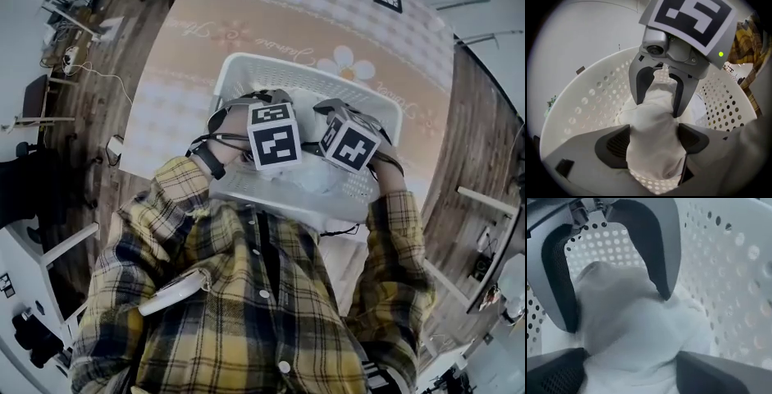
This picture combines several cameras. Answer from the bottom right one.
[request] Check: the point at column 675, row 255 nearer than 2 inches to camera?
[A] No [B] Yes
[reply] A
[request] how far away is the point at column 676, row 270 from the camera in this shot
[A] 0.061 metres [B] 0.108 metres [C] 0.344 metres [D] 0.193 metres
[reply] B
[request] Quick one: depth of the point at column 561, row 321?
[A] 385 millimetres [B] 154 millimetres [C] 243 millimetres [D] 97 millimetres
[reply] D
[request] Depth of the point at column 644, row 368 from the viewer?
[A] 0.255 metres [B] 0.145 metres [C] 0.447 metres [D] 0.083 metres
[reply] D
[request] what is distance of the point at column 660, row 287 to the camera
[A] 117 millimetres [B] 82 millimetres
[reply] A
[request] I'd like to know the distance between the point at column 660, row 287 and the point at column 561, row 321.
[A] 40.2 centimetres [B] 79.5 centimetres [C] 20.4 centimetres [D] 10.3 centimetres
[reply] D
